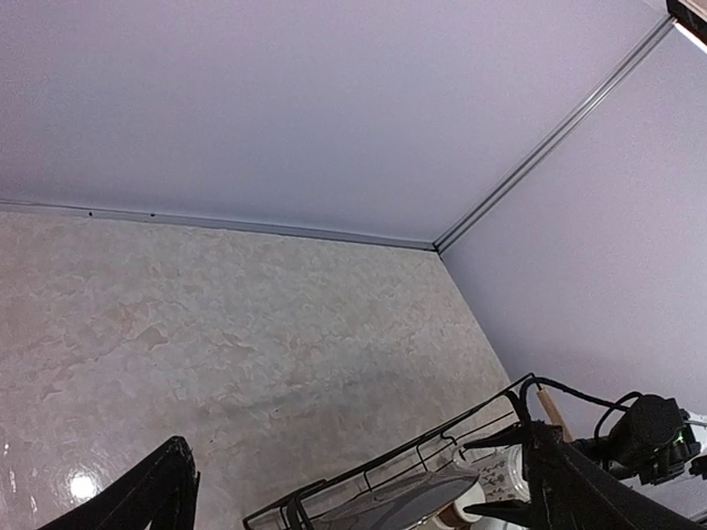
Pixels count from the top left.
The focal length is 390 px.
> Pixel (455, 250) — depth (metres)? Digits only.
1.100
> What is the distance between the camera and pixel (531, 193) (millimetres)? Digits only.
939
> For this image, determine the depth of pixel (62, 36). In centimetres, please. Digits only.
28.1
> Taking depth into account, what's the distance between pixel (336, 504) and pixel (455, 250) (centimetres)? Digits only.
81.6
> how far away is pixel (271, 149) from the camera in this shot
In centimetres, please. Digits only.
57.6
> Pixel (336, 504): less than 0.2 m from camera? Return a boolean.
false
